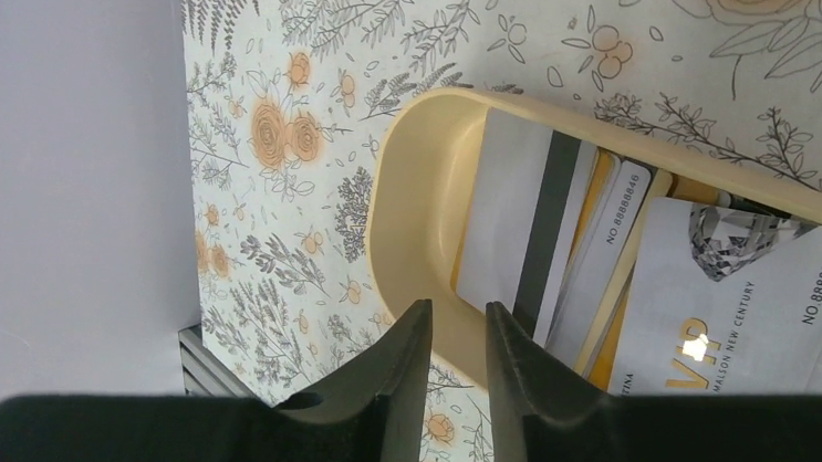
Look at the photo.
### Quick one: is the white VIP card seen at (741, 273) right or left of the gripper in the frame? Format: JSON
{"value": "right"}

### Lateral avoidance of the tan tray seen at (423, 186): which direction should the gripper move? Format: JSON
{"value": "right"}

### Is the tan tray seen at (423, 186) a place that the white VIP card reaches by moving closer to the camera or farther from the camera? Format: JSON
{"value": "farther"}

